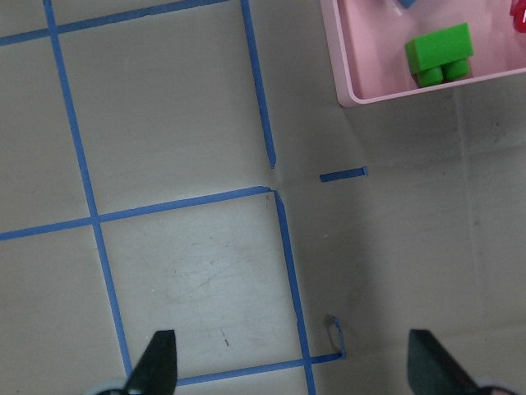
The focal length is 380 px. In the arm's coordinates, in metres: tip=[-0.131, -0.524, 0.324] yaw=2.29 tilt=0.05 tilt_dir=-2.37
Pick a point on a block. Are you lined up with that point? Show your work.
Block: pixel (446, 48)
Going straight down, the gripper lands at: (277, 227)
Offset right in the picture ≈ 0.197 m
Offset up in the picture ≈ 0.207 m
Picture right, in the arm's axes = (cos(yaw), sin(yaw)) = (cos(2.29), sin(2.29)) = (-0.659, 0.752)
Picture up, in the arm's axes = (-sin(yaw), cos(yaw)) = (-0.752, -0.659)
Move = offset right * picture right + offset up * picture up = 0.197 * (-0.659, 0.752) + 0.207 * (-0.752, -0.659) = (-0.285, 0.012) m
Target = tip + move = (-0.131, -0.524) + (-0.285, 0.012) = (-0.416, -0.512) m
Distance to move = sqrt((-0.285)^2 + 0.012^2) = 0.285 m
Lined up (within 0.02 m)? 0.285 >= 0.02, so no
